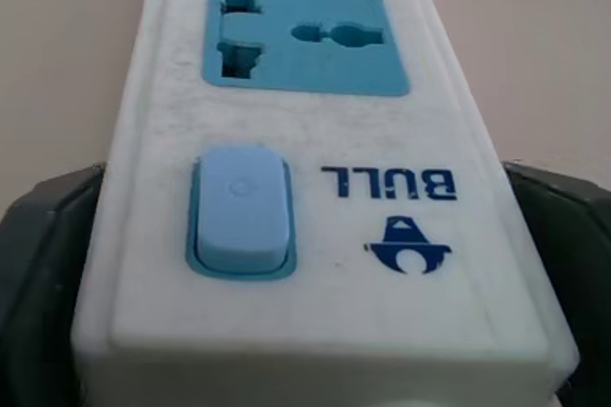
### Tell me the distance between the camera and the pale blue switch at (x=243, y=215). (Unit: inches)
2.8 inches

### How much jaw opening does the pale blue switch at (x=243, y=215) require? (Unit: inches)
0.5 inches

